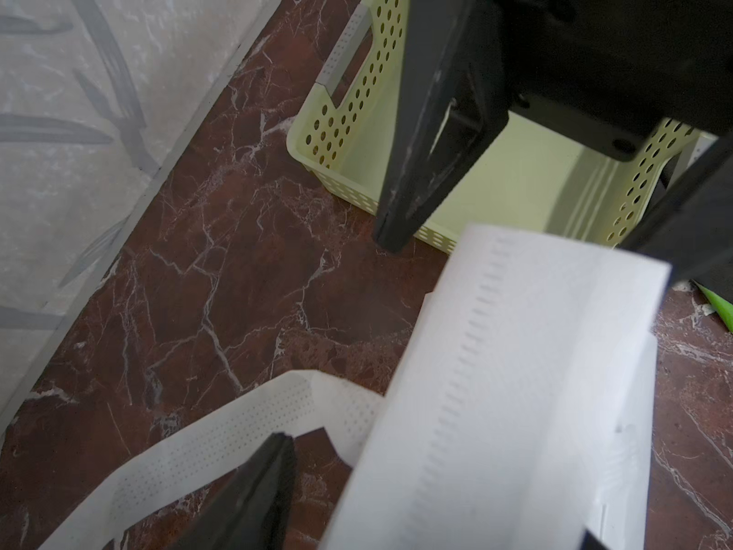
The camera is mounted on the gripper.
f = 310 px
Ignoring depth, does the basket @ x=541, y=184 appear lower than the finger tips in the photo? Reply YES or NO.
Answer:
NO
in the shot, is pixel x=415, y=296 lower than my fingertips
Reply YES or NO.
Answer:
NO
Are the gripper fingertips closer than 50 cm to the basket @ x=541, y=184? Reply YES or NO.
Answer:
YES
